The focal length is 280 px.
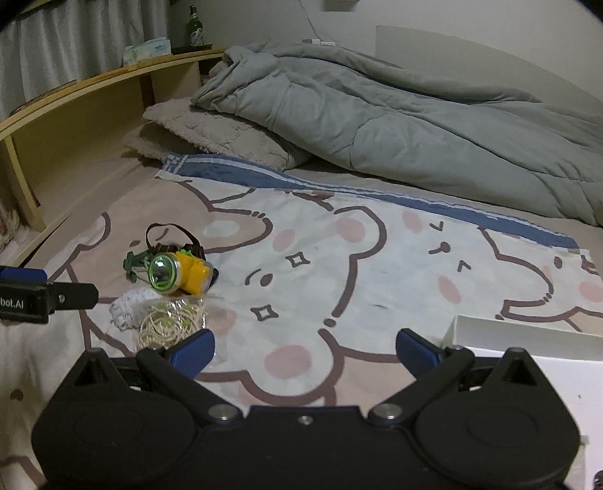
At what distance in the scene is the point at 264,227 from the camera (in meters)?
0.45

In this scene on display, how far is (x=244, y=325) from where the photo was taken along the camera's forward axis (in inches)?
12.58

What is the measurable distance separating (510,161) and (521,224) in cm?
17.9

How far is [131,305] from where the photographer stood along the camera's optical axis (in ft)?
0.96

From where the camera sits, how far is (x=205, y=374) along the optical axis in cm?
26.6

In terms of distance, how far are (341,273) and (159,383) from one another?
1.054 feet

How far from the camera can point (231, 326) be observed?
1.044 ft

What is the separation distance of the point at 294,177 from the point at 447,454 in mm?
589

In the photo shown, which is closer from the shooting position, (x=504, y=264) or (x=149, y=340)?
(x=149, y=340)

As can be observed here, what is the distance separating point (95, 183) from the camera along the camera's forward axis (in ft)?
1.89

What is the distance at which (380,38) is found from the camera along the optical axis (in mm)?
789

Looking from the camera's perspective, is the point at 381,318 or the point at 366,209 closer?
the point at 381,318

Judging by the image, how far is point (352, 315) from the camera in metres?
0.32

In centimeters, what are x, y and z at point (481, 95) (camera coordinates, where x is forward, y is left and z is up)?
(67.0, -56.8, 54.4)

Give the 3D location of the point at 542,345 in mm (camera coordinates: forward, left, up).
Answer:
(238, -281, -101)

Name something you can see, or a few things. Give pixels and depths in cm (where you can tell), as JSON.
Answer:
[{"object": "green bottle", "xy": [195, 26]}, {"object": "tissue pack", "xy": [147, 49], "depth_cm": 62.8}, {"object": "wooden headboard shelf", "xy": [75, 124]}, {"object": "grey duvet", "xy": [396, 112], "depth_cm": 61.0}, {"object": "white box", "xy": [528, 339], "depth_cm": 24.2}, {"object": "fluffy beige pillow", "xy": [211, 136], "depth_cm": 56.6}]

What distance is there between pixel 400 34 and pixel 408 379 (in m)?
1.12

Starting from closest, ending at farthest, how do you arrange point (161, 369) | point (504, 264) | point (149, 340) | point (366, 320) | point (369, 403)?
1. point (161, 369)
2. point (369, 403)
3. point (149, 340)
4. point (366, 320)
5. point (504, 264)
